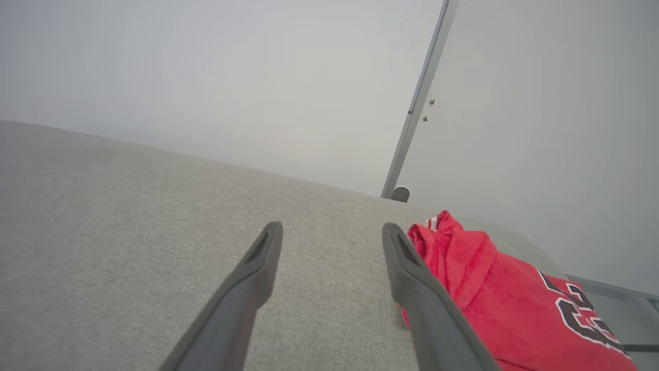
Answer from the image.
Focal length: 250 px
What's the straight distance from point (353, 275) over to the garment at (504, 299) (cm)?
13.4 centimeters.

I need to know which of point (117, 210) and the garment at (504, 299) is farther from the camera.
Point (117, 210).

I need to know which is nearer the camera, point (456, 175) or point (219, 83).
Point (219, 83).

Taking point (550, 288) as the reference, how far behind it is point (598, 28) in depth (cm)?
21.9 centimeters.

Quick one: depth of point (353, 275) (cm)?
25.0 centimeters.

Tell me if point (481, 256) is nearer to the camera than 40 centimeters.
Yep.

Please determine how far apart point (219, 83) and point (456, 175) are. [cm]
59.3 centimeters.

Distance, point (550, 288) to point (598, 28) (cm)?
57.2 centimeters.

